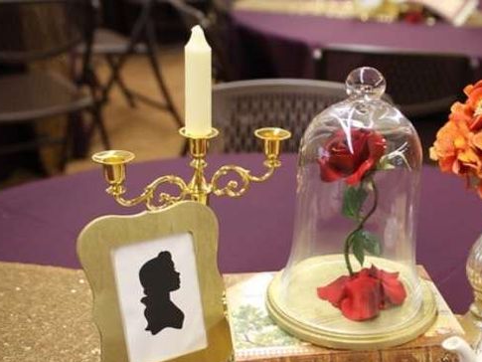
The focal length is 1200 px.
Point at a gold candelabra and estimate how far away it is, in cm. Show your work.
Position in the image: (198, 177)
Opposite edges: (108, 185), (279, 159)
Apparent size = √((279 − 108)² + (185 − 159)²) = 173 px
Actual size ≈ 17.9 cm
Depth = focal length × actual size / apparent size = 1200 × 17.9 / 173 = 124.2 cm
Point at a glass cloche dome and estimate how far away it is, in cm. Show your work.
Position in the image: (355, 227)
Opposite edges: (347, 346), (367, 68)
Apparent size = √((367 − 347)² + (346 − 68)²) = 279 px
Actual size ≈ 29.6 cm
Depth = focal length × actual size / apparent size = 1200 × 29.6 / 279 = 127.3 cm
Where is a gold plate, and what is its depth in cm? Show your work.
Position in the image: (333, 318)
Opposite edges: (267, 298), (434, 320)
Apparent size = √((434 − 267)² + (320 − 298)²) = 168 px
Actual size ≈ 17.3 cm
Depth = focal length × actual size / apparent size = 1200 × 17.3 / 168 = 123.6 cm
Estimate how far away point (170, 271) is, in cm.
121.4
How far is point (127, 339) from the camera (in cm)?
119.2
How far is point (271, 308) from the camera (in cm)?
124.8
